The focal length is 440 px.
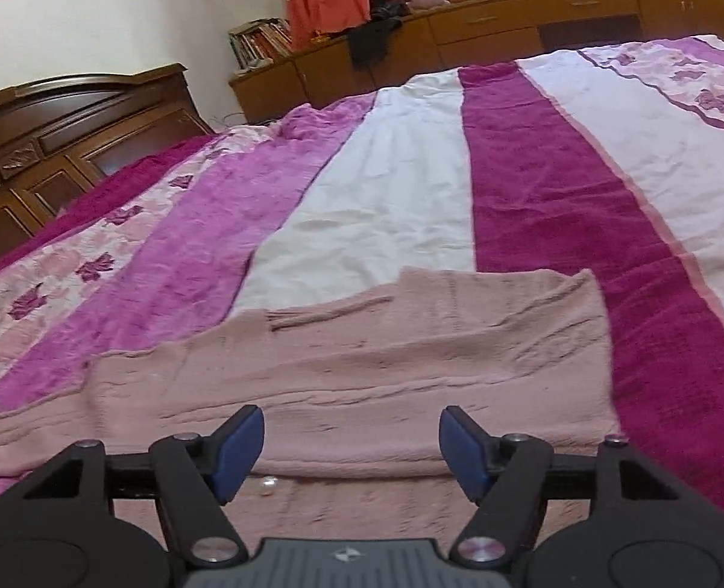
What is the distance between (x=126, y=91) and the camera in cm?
153.9

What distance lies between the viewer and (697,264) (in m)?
0.285

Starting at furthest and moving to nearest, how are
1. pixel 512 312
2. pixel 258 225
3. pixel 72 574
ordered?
pixel 258 225 > pixel 512 312 > pixel 72 574

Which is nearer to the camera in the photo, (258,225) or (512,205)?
(512,205)

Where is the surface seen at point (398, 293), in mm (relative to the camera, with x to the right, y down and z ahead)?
(32, 0, 403)

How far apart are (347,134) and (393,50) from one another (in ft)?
4.479

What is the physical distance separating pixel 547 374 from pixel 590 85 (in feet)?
2.586

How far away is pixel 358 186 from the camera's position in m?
0.688

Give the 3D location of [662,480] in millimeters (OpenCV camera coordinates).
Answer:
(58, 35, 66)

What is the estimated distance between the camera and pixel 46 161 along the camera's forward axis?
3.758 feet

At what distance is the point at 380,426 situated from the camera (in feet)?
0.899

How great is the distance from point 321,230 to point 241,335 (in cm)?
20.6

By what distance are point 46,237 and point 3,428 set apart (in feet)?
2.014

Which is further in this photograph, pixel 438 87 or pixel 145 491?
pixel 438 87

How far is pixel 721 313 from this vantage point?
24.0 centimetres

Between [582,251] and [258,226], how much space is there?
488 mm

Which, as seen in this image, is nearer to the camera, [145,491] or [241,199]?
[145,491]

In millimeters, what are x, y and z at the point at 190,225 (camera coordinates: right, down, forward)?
(-319, -129, 792)

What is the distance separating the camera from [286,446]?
0.909 ft

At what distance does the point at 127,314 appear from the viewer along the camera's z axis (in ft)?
1.815

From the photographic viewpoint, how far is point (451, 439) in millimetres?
118

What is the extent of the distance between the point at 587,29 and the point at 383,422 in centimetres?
238.6

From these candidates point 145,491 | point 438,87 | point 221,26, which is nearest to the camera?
point 145,491
